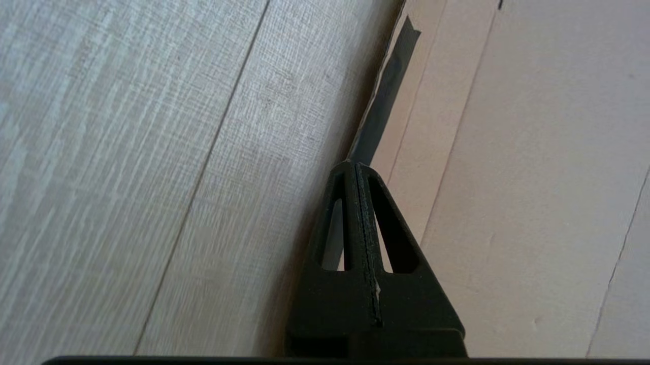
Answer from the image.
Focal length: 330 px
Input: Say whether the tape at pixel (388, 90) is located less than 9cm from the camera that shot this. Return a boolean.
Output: False
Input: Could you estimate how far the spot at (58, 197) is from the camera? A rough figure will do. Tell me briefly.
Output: Roughly 12cm from the viewpoint.
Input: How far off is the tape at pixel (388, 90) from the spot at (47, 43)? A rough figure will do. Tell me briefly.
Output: I'd say 14cm.
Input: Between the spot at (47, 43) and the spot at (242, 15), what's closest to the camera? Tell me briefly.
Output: That would be the spot at (47, 43).
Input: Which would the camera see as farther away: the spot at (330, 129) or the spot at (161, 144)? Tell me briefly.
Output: I'd go with the spot at (330, 129).
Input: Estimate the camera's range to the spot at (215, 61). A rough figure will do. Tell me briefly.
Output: Roughly 14cm from the viewpoint.
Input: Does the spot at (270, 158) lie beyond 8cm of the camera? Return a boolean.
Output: True
